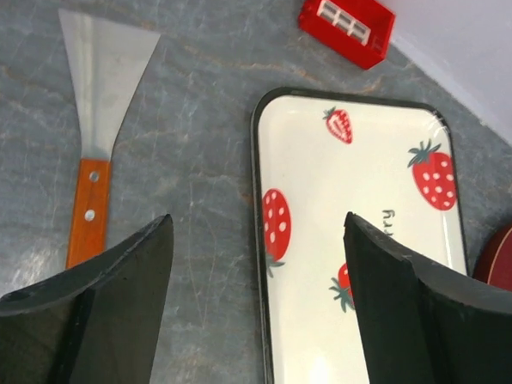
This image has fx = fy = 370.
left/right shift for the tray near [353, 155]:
10 centimeters to the right
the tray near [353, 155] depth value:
41 centimeters
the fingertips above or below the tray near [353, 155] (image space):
below
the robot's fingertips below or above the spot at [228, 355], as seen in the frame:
above
